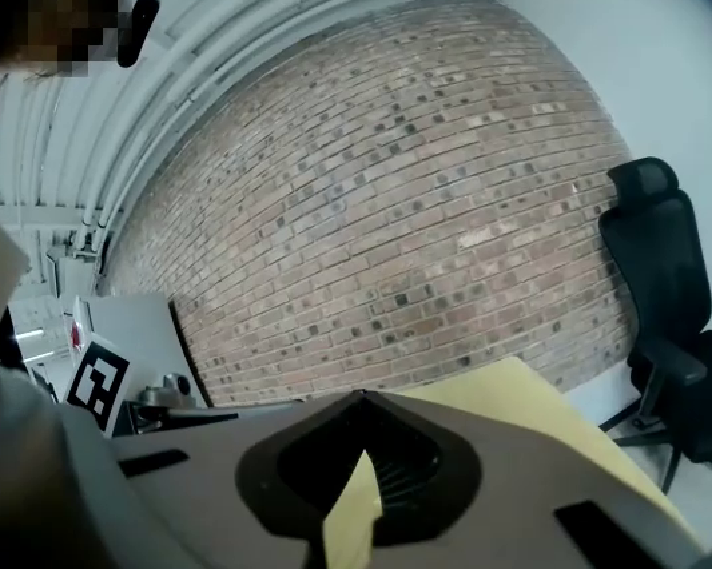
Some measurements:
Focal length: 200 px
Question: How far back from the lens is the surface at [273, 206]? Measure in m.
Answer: 0.848 m or so.

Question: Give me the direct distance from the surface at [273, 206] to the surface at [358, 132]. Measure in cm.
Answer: roughly 47.9 cm

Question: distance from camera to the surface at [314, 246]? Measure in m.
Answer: It's roughly 0.804 m from the lens.

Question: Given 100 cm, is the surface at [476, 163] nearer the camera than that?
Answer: Yes

